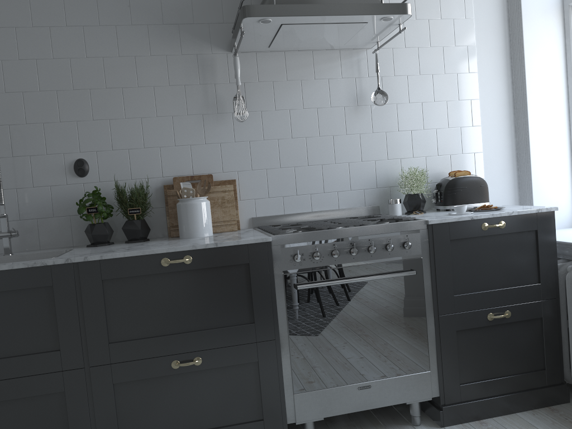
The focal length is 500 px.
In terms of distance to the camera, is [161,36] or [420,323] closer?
[420,323]

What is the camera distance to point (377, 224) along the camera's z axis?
7.77 feet

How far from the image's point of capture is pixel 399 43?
3002 mm

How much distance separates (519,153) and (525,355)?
51.3 inches

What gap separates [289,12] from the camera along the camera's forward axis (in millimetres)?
2289

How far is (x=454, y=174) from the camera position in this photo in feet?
9.61

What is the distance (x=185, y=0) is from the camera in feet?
9.00

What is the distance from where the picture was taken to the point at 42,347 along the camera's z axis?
209cm

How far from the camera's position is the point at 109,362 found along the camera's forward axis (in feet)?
7.01

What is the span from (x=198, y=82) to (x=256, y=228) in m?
0.87

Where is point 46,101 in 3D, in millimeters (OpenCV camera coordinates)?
(-1265, -598, 2619)

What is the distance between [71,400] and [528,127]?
2.95m

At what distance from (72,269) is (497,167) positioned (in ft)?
8.39

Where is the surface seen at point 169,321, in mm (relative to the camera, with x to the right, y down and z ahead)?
(-515, 473, 2190)

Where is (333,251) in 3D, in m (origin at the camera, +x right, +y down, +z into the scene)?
(0.22, 0.17, 2.31)

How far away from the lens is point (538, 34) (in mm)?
3091

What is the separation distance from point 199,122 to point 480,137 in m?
1.75

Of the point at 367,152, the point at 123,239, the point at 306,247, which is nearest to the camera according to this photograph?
the point at 306,247

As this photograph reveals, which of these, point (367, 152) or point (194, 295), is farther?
point (367, 152)

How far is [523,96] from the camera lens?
3.11m

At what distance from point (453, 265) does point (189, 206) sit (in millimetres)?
1356

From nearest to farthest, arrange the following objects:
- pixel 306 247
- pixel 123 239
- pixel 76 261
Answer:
pixel 76 261, pixel 306 247, pixel 123 239

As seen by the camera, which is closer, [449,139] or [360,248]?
[360,248]
